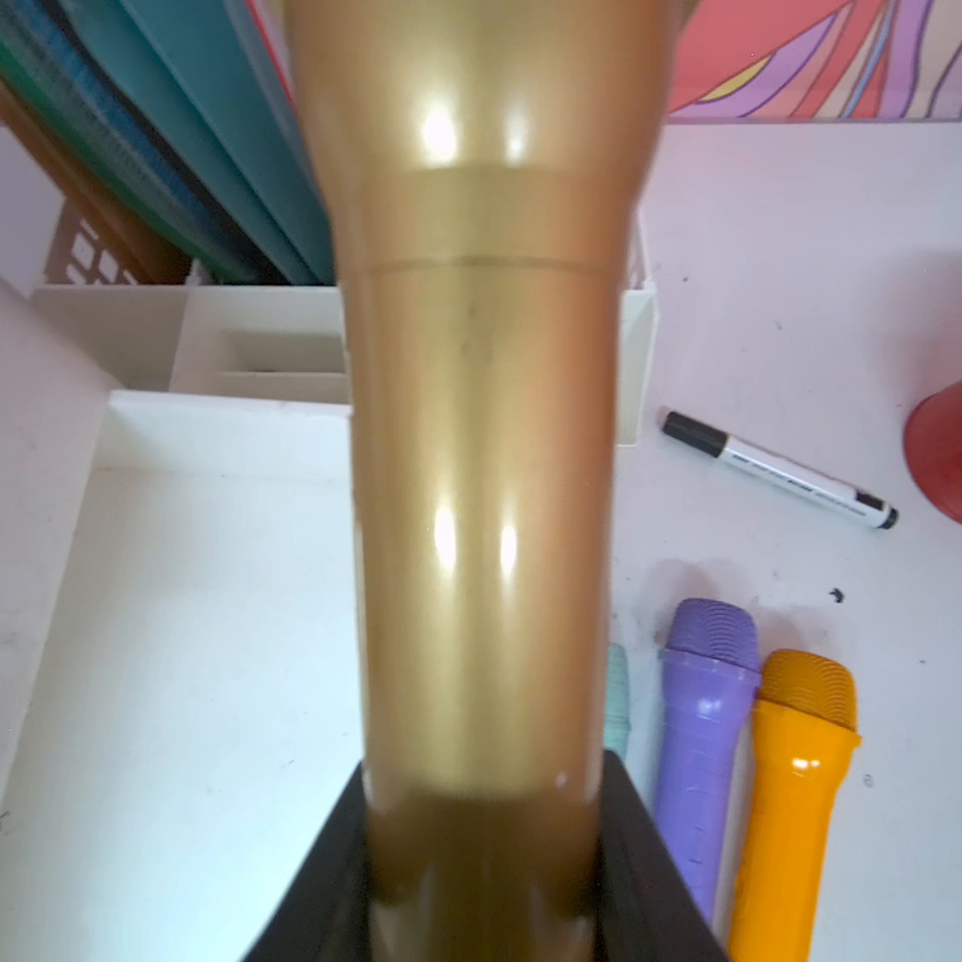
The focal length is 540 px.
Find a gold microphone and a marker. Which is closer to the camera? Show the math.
Gold microphone: at (478, 111), depth ≈ 5.0 cm
Marker: at (735, 452), depth ≈ 33.9 cm
Comparison: 5.0 < 33.9
Answer: gold microphone
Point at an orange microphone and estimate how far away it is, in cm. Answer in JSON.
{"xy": [804, 709], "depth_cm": 26.3}
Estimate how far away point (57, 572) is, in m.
0.167
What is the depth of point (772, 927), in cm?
24.4
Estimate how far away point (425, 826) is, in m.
0.060
